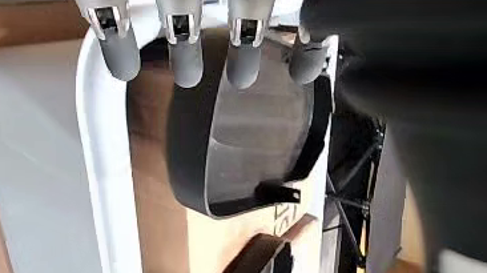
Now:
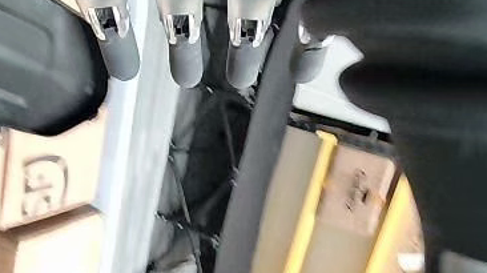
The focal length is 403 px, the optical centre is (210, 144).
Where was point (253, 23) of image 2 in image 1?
on the gripper
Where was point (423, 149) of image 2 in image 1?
on the gripper
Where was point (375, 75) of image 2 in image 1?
on the gripper
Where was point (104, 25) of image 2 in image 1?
on the gripper
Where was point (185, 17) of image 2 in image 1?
on the gripper
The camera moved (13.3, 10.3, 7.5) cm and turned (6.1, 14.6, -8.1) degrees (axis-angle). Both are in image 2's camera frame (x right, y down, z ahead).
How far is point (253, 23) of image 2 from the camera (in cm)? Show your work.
Match in image 1: it moves with the camera, so can't triangulate
Estimated depth ≈ 14.6 cm
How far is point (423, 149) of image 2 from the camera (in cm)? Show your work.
Match in image 1: it moves with the camera, so can't triangulate
Estimated depth ≈ 5.6 cm
